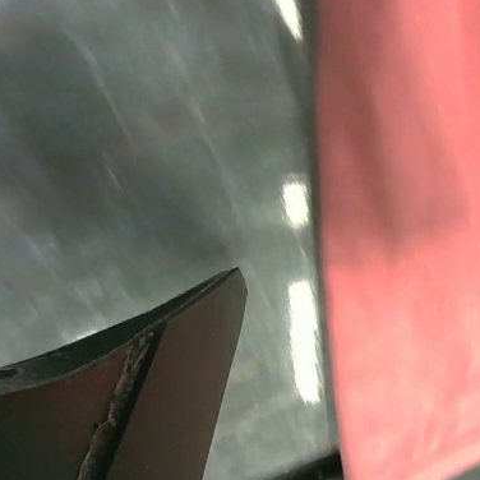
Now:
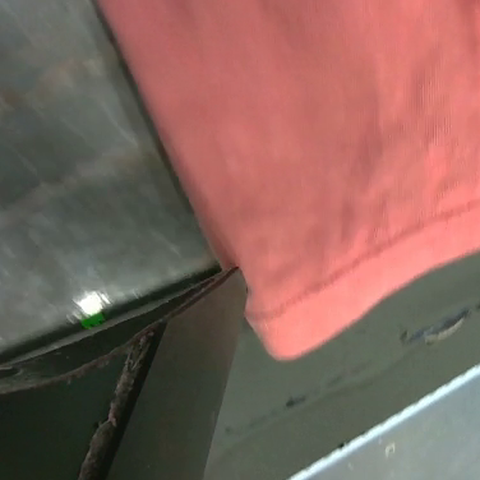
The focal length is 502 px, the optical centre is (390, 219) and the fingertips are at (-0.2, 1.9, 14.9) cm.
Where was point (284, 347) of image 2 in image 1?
out of view
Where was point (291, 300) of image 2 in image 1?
out of view
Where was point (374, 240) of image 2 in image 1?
[445, 441]
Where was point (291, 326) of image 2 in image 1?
out of view
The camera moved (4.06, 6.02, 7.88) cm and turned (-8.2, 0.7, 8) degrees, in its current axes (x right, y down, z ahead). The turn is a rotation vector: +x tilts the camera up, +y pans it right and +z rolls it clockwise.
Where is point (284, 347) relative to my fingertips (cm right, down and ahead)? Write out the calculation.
In image 1: out of view, so can't triangulate
Estimated depth: about 17.0 cm
Right of the camera = (x - centre x) * depth / focal length = (284 - 390) * 17.0 / 502 = -3.6 cm
Down from the camera = (y - centre y) * depth / focal length = (347 - 219) * 17.0 / 502 = 4.3 cm
Offset = (right, down, depth) - fingertips = (-3.6, 4.3, 17.0) - (-0.2, 1.9, 14.9) = (-3.4, 2.4, 2.1) cm
Would the fingertips close on that exact spot? no
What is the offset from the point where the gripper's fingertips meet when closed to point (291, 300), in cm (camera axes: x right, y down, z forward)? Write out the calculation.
In image 1: out of view, so can't triangulate
Estimated depth: about 16.2 cm
Right of the camera = (x - centre x) * depth / focal length = (291 - 390) * 16.2 / 502 = -3.2 cm
Down from the camera = (y - centre y) * depth / focal length = (300 - 219) * 16.2 / 502 = 2.6 cm
Offset = (right, down, depth) - fingertips = (-3.2, 2.6, 16.2) - (-0.2, 1.9, 14.9) = (-3.0, 0.7, 1.3) cm
Would the fingertips close on that exact spot? maybe
